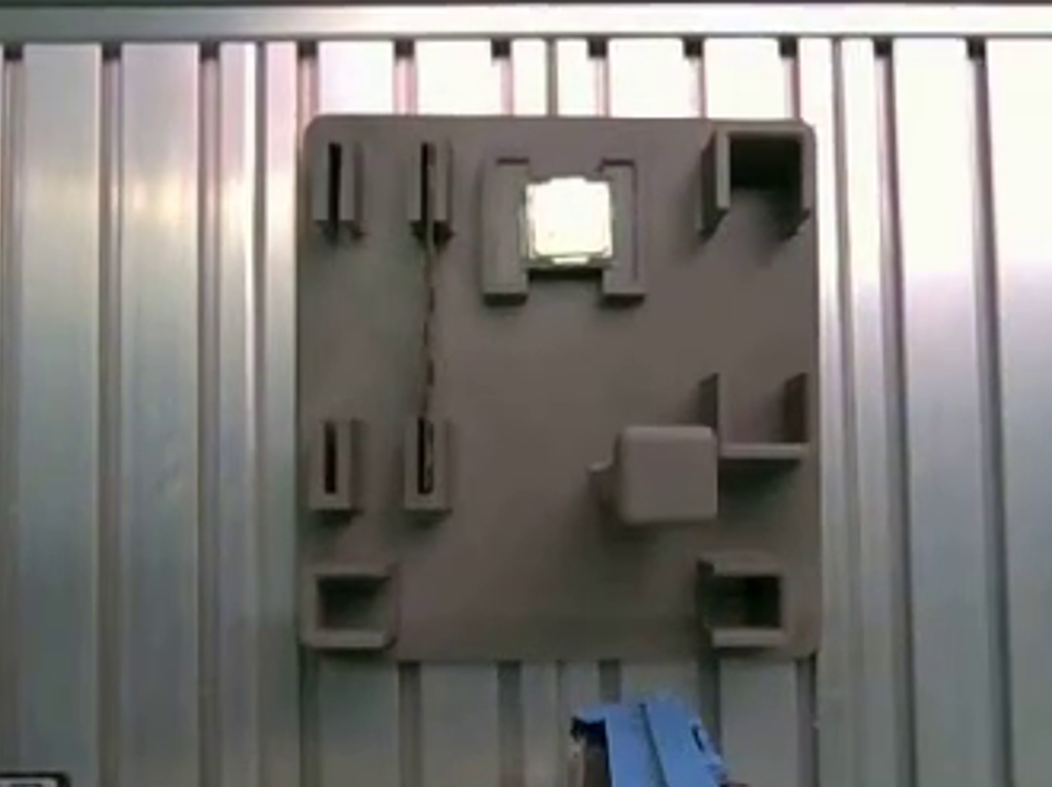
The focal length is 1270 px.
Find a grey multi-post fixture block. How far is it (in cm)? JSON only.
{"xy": [559, 345], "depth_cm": 50.1}
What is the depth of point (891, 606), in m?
0.51
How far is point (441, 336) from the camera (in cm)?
49.9
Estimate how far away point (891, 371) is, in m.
0.52
